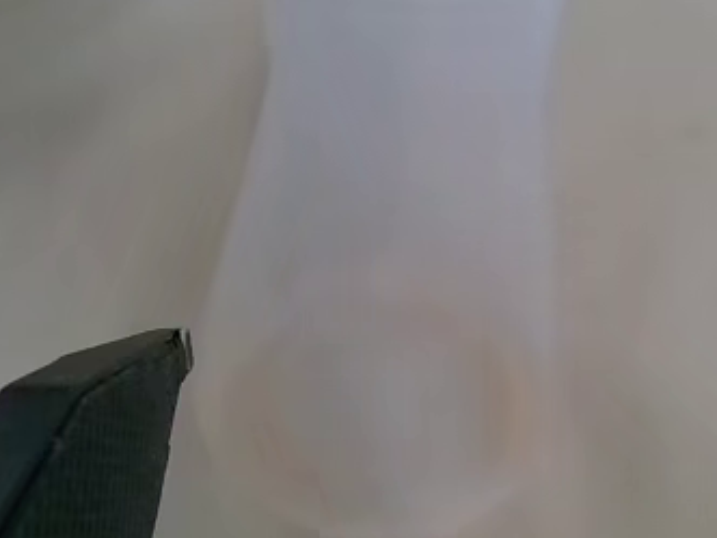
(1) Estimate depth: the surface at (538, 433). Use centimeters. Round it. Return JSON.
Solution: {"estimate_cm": 17}
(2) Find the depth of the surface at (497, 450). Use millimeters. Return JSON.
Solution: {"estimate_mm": 172}
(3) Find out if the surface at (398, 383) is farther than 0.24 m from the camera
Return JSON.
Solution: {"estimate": false}
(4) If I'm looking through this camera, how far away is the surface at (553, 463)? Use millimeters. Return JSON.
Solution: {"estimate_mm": 171}
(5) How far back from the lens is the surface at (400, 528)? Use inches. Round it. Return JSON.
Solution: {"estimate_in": 6}
